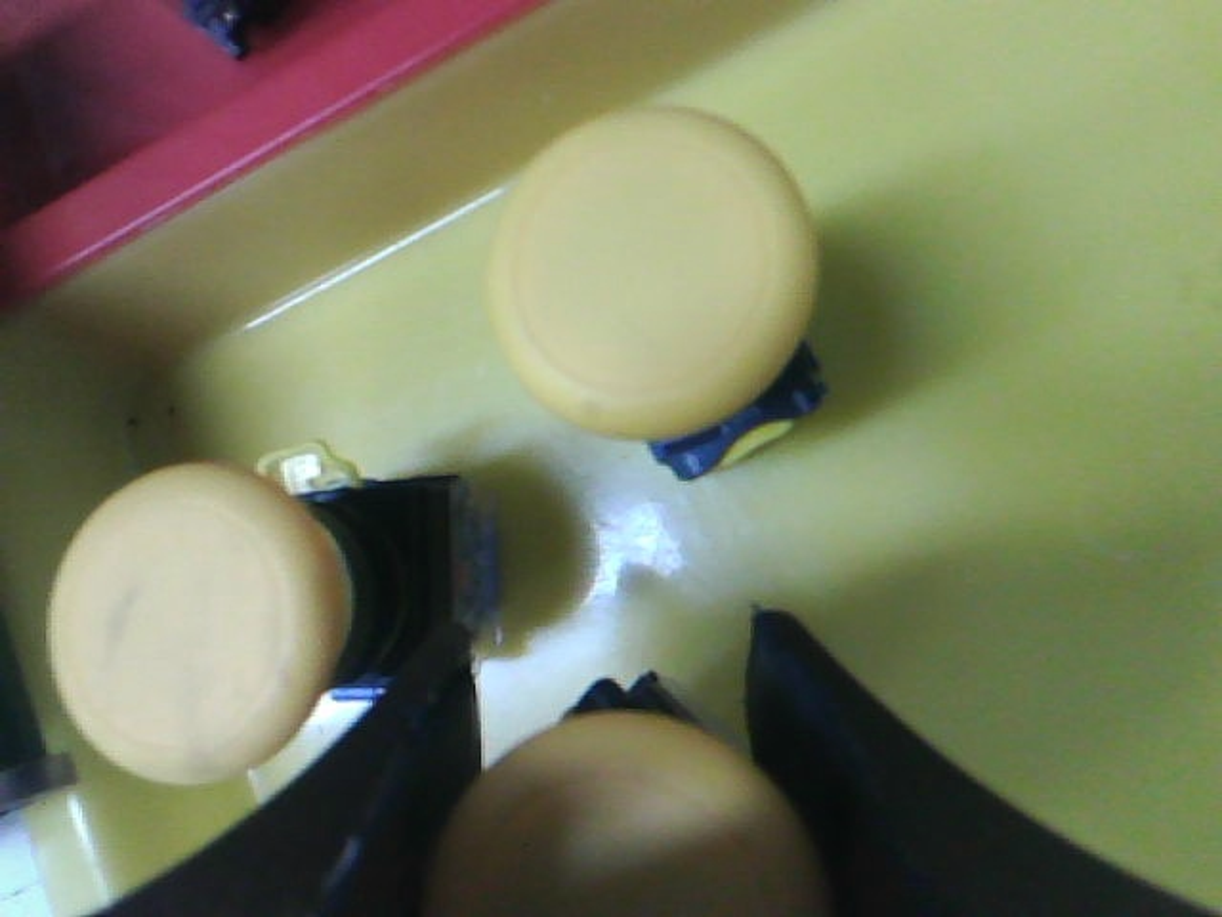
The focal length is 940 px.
Operator: Compare the yellow tray with the yellow button near <652, 276>: which one is closer to the camera?
Robot: the yellow button
Operator: How wide does the hand have to open to take the yellow button near <652, 276>? A rough figure will do.
Robot: ~4 centimetres
